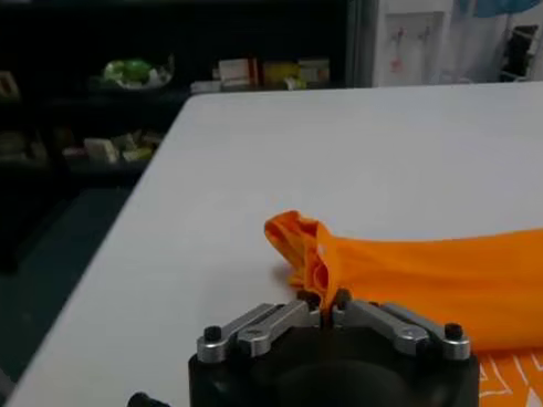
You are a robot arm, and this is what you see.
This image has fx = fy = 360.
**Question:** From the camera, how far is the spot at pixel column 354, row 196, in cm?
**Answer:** 35.3 cm

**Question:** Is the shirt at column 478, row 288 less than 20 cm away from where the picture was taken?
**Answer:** No

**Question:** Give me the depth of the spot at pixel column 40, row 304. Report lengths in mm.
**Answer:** 1366 mm

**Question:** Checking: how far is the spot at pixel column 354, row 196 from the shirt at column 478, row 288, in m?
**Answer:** 0.140 m

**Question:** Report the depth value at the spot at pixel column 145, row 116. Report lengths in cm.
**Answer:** 197.5 cm

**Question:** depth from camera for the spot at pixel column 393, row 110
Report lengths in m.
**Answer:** 0.525 m

